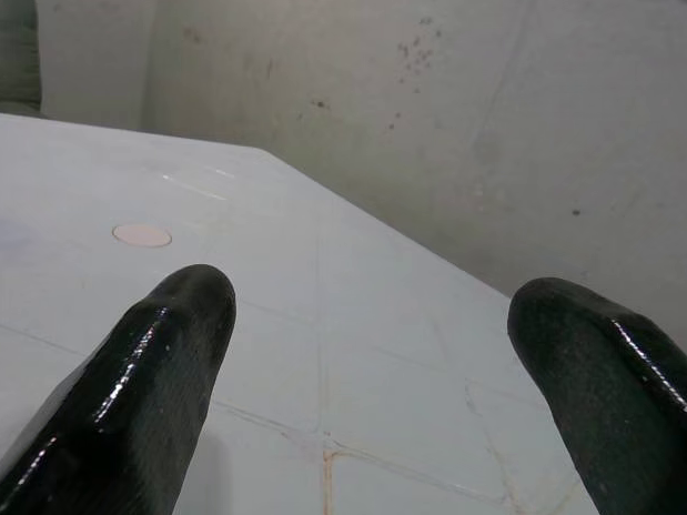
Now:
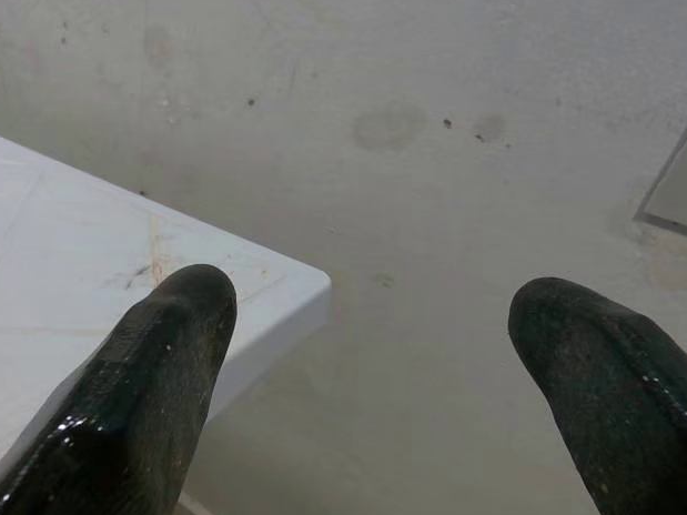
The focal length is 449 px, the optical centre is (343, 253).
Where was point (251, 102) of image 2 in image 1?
[576, 212]
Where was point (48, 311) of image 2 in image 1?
[491, 362]
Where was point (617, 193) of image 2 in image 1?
out of view
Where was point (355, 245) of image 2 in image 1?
hidden
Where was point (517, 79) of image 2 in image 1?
out of view
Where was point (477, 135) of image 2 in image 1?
out of view
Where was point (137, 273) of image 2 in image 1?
hidden
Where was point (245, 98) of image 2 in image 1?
[571, 208]
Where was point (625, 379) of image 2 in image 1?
on the gripper
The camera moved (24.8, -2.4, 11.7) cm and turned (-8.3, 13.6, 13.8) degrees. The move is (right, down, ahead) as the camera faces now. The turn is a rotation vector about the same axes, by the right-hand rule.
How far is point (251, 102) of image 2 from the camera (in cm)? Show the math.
In image 1: (576, 212)
Lens distortion: small
With the camera's turn undone = (576, 212) rotated by (8.3, -13.6, -13.8) degrees = (437, 112)
Shift in x = 437 - 251 = 186 px
Pixels from centre = 437 - 343 = 94 px
Depth = (focal length * move right - pixels from centre * move ahead) / shift = (449 * 24.8 - 94 * 11.7) / 186 = (11135.2 - 1099.8) / 186 = 10035.4 / 186 = 54.0 cm
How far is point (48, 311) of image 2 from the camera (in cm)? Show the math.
In image 1: (491, 362)
Lens distortion: small
With the camera's turn undone = (491, 362) rotated by (8.3, -13.6, -13.8) degrees = (391, 268)
Shift in x = 391 - 48 = 343 px
Pixels from centre = 391 - 343 = 48 px
Depth = (focal length * move right - pixels from centre * move ahead) / shift = (449 * 24.8 - 48 * 11.7) / 343 = (11135.2 - 561.6) / 343 = 10573.6 / 343 = 30.8 cm
